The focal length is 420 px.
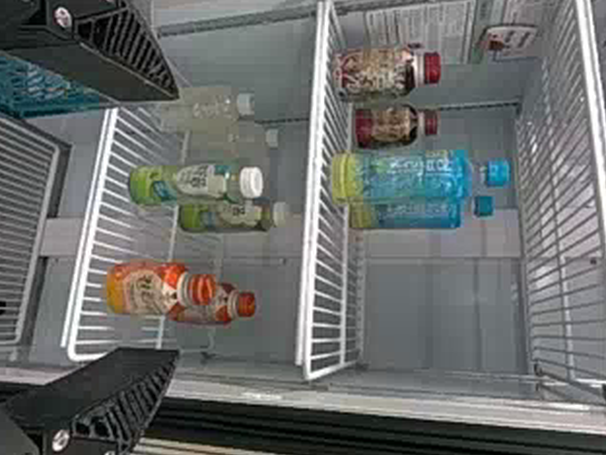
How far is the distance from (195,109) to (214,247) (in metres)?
0.301

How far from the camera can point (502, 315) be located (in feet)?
2.228

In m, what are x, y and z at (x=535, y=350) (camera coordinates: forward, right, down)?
(0.634, 0.363, 0.193)

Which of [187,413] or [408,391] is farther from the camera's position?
[408,391]

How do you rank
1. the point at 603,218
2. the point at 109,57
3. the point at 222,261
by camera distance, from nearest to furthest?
1. the point at 109,57
2. the point at 603,218
3. the point at 222,261

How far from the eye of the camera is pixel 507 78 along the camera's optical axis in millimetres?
659

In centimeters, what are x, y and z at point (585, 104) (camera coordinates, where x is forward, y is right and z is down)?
(39.3, 27.7, -12.1)

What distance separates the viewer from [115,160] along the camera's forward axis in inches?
23.30

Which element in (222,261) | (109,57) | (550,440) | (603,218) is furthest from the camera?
(222,261)

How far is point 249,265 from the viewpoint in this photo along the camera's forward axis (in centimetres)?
81.6

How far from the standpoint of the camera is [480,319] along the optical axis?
68.8 centimetres

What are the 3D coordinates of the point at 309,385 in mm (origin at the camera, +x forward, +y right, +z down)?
(427, 7, 160)

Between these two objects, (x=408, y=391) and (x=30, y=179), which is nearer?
(x=408, y=391)

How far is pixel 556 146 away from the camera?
52.7 centimetres

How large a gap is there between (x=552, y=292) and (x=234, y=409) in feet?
1.839

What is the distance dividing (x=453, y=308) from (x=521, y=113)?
35.9 cm

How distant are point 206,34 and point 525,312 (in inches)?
25.66

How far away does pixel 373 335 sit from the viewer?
72.7 centimetres

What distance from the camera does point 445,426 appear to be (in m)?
0.269

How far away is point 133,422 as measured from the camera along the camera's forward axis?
0.141m

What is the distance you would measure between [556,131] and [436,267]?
298mm

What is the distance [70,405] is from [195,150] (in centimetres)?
63.8

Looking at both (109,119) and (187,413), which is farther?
(109,119)
